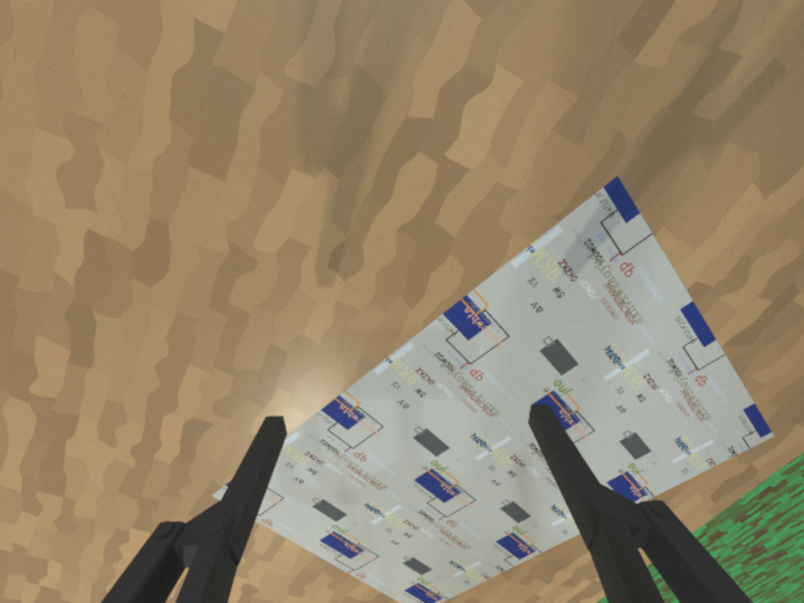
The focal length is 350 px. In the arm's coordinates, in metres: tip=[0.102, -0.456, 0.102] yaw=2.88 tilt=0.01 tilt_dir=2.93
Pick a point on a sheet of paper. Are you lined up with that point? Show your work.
Sheet of paper: pixel (460, 393)
Where the gripper would land: (404, 358)
Offset right in the picture ~ 0.032 m
Offset up in the picture ~ -0.026 m
Picture right, in the arm's axes = (cos(yaw), sin(yaw)) = (cos(2.88), sin(2.88)) = (-0.966, 0.259)
Picture up, in the arm's axes = (-sin(yaw), cos(yaw)) = (-0.259, -0.966)
Move = offset right * picture right + offset up * picture up = 0.032 * (-0.966, 0.259) + (-0.026) * (-0.259, -0.966) = (-0.024, 0.033) m
New position = tip + move = (0.102, -0.456) + (-0.024, 0.033) = (0.078, -0.423) m
Length of the move = sqrt((-0.024)**2 + 0.033**2) = 0.041 m
Lined up (within 0.02 m)? 0.041 >= 0.02, so no
